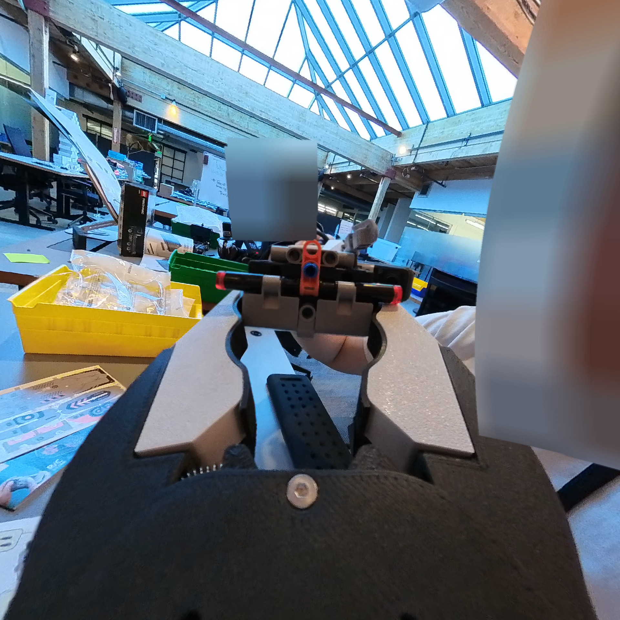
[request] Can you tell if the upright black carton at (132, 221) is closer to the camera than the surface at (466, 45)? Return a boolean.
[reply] True
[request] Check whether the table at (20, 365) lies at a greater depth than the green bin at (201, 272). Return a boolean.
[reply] False
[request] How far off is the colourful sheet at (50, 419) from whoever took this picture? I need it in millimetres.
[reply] 347
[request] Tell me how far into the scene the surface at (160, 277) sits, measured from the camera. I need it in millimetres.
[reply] 640
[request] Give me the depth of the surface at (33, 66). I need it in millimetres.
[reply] 4302
